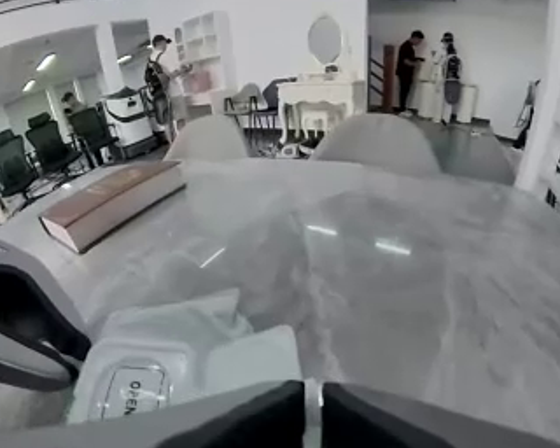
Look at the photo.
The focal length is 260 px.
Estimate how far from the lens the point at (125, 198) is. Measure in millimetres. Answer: Somewhere near 403 millimetres.
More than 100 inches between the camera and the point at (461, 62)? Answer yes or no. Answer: Yes
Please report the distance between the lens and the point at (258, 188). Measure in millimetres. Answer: 449 millimetres, roughly.
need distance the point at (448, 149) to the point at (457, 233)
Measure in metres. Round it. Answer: They're about 3.56 metres apart.
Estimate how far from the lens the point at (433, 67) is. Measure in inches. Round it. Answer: About 170 inches.
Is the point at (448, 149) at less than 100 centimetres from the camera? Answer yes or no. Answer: No
